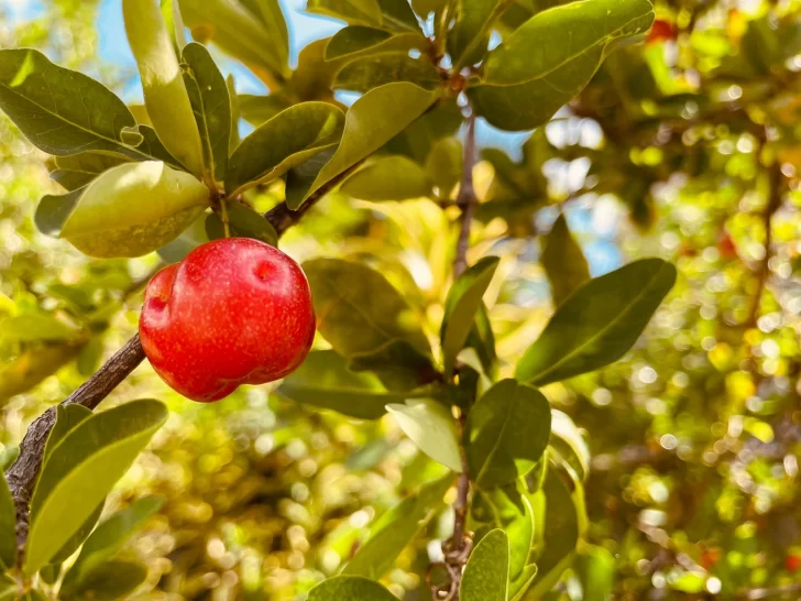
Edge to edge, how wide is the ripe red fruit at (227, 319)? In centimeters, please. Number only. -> 2.2
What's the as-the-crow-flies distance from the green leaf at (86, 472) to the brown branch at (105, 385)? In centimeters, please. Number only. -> 2.2
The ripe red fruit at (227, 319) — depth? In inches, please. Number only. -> 4.8
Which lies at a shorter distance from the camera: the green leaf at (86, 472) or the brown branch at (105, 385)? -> green leaf
